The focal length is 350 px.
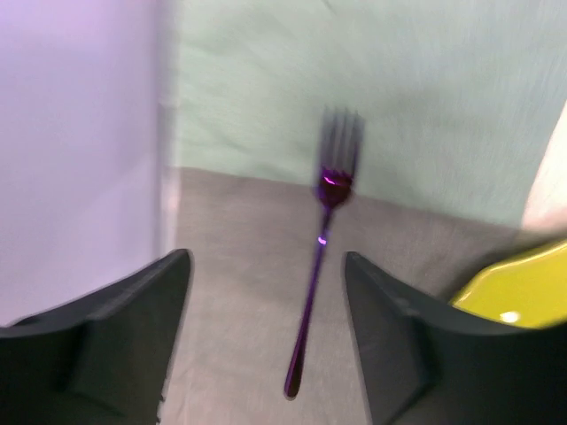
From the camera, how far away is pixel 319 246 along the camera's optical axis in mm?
228

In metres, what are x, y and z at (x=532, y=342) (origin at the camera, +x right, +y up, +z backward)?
(0.032, -0.015, -0.043)

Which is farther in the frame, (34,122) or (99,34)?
(99,34)

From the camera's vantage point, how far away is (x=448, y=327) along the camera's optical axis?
66mm

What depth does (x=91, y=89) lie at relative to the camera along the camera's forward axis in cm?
21.7

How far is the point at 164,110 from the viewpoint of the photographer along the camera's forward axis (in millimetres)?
239

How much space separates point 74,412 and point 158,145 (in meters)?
0.210

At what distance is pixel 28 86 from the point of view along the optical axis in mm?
181

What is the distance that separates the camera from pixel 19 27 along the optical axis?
17.1 cm

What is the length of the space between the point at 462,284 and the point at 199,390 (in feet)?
0.725

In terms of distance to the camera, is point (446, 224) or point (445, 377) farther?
point (446, 224)

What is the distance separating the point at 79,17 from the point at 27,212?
11.8 centimetres

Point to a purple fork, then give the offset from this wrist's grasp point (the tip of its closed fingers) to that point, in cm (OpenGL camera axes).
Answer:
[316, 266], offset (3.0, -1.6, -8.2)

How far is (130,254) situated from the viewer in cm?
29.1

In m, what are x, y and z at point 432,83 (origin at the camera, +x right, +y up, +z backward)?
(0.083, 0.073, -0.186)

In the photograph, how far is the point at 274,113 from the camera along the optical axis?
0.699 feet

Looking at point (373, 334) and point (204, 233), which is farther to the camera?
point (204, 233)

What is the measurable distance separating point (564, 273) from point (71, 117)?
29.6 centimetres
